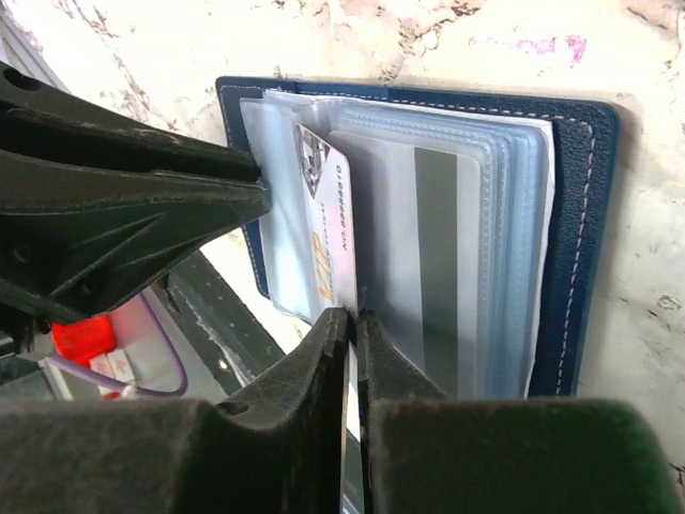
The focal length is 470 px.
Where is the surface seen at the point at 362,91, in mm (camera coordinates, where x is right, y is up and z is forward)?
(6, 47, 133)

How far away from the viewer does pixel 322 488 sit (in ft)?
0.219

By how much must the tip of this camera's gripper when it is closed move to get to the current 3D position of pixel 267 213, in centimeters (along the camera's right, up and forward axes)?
(-3.4, 3.8, 4.4)

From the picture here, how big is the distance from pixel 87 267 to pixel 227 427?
0.147 m

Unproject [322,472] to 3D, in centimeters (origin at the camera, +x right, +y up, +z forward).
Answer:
(-0.3, -2.9, 6.2)

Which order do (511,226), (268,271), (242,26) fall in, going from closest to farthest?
(511,226) → (242,26) → (268,271)

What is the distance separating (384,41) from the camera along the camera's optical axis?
0.121 meters

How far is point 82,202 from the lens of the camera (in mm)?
137

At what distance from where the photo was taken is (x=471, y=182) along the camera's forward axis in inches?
4.26

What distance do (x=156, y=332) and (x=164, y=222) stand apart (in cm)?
34.5

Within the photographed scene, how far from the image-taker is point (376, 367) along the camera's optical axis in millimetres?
93

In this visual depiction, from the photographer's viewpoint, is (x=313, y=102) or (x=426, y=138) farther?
(x=313, y=102)

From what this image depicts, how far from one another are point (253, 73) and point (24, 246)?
0.097 metres

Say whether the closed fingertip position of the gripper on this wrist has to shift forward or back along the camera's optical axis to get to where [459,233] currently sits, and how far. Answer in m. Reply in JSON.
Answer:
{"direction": "back", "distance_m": 0.033}

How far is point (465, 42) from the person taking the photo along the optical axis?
0.103 m

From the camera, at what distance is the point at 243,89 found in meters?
0.179

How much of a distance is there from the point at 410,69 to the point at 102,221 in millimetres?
108

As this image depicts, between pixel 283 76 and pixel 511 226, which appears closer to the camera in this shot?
pixel 511 226

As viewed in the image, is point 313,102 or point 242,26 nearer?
point 313,102

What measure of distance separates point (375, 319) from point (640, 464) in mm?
99

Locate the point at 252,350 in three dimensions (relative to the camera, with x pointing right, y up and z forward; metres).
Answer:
(-0.056, -0.059, 0.294)

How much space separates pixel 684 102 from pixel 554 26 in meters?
0.028

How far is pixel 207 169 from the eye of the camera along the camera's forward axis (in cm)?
17.8

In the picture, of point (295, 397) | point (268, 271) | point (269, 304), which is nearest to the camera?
point (295, 397)

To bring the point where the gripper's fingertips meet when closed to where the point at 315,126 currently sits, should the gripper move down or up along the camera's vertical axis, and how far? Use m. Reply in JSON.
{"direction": "up", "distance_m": 0.060}

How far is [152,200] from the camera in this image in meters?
0.152

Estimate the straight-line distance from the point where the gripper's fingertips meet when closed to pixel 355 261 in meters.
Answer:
0.018
